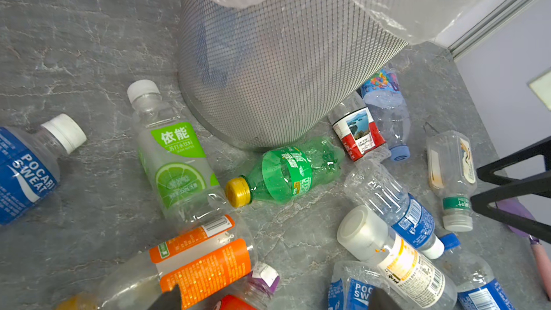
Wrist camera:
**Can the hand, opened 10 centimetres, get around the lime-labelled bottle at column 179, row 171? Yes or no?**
Yes.

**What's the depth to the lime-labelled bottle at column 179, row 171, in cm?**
24.9 centimetres.

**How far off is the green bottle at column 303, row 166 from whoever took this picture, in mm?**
308 millimetres.

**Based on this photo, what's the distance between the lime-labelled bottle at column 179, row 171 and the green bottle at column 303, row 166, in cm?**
14.0 centimetres.

